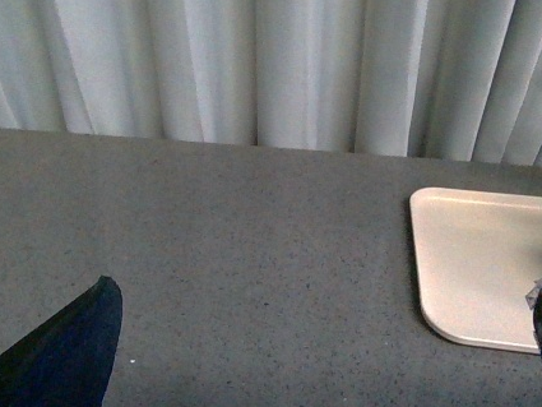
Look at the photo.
Where along the depth axis is the point at (429, 206), counting from the camera? In centimetres, please. Return JSON.
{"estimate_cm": 57.7}

How far off is the point at (356, 291) from whoever took this picture? In centimetres, please. Return JSON.
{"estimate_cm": 45.5}

Roughly how much farther back than the point at (492, 370) is the point at (125, 185)? In centimetres, please. Return JSON.
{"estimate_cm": 23.6}

Is the point at (342, 387) set back farther from the camera than the point at (306, 152)? Return JSON.
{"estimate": false}

Give the depth of the point at (227, 362) relative to the camera. In centimetres, please. Return JSON.
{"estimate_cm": 38.8}

Let me check the distance from the point at (227, 362) to the point at (429, 206). In centimetres, please. Return JSON.
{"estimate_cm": 30.8}

Find the distance between the point at (356, 291) and the point at (125, 185). In centimetres, please. Return JSON.
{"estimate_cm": 31.6}

